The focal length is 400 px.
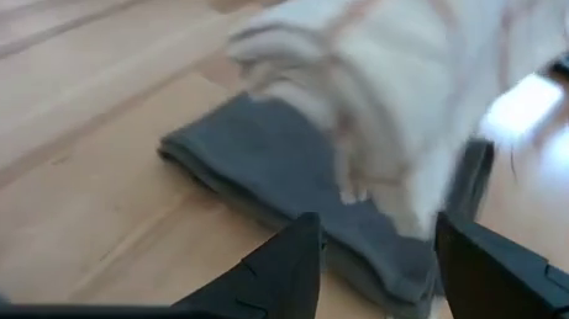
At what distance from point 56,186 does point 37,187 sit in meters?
0.011

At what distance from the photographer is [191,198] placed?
306 millimetres

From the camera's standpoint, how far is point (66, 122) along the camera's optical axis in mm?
331

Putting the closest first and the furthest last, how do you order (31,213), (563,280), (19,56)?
(563,280) < (31,213) < (19,56)

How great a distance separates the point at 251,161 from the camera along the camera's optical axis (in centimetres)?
31.8

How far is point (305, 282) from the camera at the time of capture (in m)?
0.082

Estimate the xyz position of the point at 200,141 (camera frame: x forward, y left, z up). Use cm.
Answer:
(32.3, 6.5, 1.5)

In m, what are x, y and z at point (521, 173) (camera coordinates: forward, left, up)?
(0.395, -0.251, -0.014)

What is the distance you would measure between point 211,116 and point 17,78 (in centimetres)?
16.0

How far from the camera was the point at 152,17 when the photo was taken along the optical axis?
1.451 ft

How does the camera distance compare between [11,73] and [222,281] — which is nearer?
[222,281]

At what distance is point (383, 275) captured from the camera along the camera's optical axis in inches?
10.43

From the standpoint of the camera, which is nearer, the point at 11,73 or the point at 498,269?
the point at 498,269

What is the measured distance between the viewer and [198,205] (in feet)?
0.994

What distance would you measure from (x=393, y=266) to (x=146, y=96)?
0.829ft

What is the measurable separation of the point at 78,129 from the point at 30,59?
0.315ft

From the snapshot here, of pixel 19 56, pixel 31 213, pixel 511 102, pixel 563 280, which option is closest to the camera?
pixel 563 280

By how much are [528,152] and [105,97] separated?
43.4 cm

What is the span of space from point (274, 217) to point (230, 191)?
39 millimetres

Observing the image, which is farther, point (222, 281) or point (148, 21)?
point (148, 21)

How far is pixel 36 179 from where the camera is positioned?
0.295 metres

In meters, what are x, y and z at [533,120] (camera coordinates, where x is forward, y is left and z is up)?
(0.469, -0.314, 0.050)

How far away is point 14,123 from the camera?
0.322m
